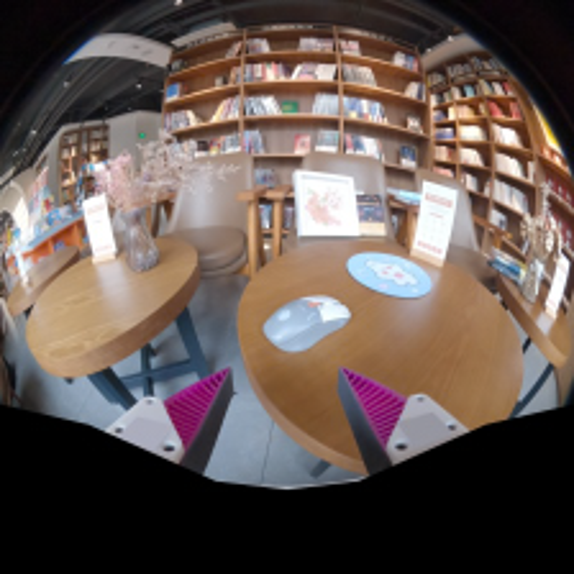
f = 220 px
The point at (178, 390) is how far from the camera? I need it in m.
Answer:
roughly 0.713 m
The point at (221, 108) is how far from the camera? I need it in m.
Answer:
roughly 1.498 m
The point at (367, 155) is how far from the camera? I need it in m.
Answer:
roughly 1.621 m
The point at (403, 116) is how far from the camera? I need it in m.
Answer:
roughly 1.523 m
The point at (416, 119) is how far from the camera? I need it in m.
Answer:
roughly 1.368 m
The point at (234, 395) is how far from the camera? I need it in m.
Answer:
roughly 0.757 m
